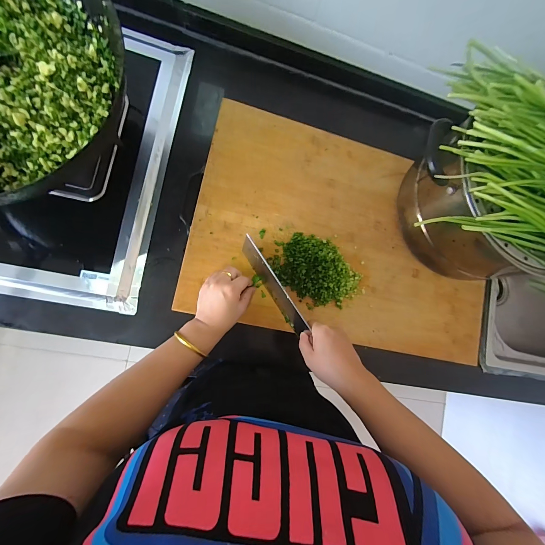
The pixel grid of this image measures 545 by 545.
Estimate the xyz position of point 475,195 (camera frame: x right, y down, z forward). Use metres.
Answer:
(0.269, -0.101, 0.355)

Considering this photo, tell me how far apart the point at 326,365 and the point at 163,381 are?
202 millimetres

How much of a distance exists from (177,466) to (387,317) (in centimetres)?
44.1

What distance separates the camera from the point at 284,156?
501 millimetres

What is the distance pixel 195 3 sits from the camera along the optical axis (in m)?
0.494

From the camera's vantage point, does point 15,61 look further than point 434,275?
No

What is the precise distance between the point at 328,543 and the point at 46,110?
0.510m

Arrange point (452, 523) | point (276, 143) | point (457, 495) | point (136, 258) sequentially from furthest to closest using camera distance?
point (276, 143) → point (136, 258) → point (457, 495) → point (452, 523)

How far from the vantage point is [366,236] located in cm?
51.2

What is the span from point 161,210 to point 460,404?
5.126 ft

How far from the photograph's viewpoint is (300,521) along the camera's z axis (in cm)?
15.1

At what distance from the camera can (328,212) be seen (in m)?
0.503

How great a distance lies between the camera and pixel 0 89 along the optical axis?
0.324 m

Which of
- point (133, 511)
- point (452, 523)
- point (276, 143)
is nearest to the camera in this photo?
point (133, 511)

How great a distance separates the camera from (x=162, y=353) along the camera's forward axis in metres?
0.329

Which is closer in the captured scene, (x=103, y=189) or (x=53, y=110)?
(x=53, y=110)

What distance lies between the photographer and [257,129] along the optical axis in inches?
19.45

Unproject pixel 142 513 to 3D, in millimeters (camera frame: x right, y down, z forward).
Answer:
(-73, 136, 142)

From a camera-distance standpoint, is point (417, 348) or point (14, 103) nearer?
point (14, 103)

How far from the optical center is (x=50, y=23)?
14.29 inches

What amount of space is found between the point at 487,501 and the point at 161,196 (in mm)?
579

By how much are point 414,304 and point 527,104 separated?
32.8 centimetres

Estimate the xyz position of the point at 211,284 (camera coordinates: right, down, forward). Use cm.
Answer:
(-8.8, 1.8, 38.4)
